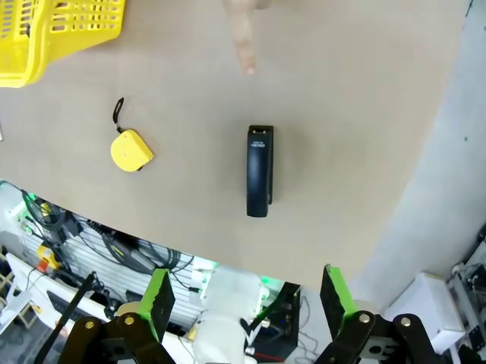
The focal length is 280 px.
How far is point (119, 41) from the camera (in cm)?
33.0
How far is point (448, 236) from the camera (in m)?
1.344
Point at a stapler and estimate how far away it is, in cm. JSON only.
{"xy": [259, 171], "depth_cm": 34.2}
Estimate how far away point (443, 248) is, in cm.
138.8
